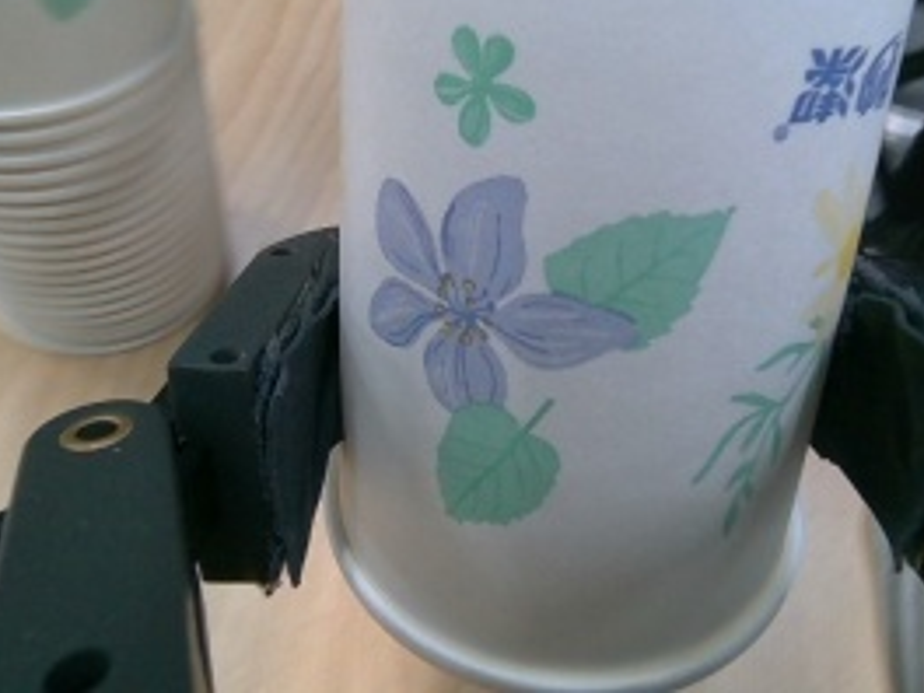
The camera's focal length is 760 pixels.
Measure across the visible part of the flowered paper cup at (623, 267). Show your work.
Real size: about 5.0 cm
Edges: (344, 260), (844, 274)
Apparent size = sqrt((844 - 344)^2 + (274 - 260)^2) = 500 px
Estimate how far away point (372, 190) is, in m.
0.073
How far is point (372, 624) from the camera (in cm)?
19.4
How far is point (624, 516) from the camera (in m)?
0.075
